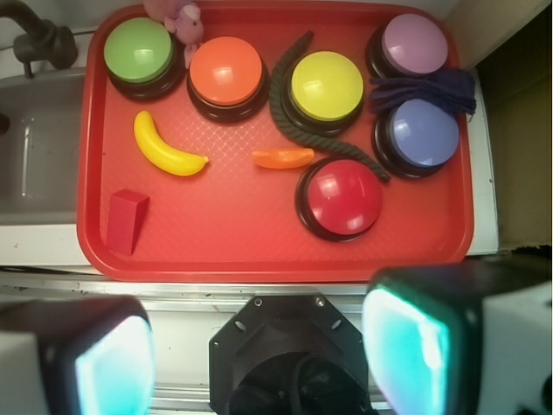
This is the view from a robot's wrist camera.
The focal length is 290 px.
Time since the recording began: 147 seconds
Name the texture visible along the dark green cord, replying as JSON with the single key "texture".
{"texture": "twisted, rope-like"}

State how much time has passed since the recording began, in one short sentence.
147 seconds have passed since the recording began.

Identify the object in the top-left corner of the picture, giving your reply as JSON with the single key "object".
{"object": "faucet"}

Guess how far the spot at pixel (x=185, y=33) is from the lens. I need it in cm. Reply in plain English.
That's 27.9 centimetres.

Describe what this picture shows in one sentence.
A red tray beside a sink holds six round buttons in different colours, along with a toy banana, a small orange carrot-like item, a dark green rope, a red block, a dark blue cloth item and part of a pink toy.

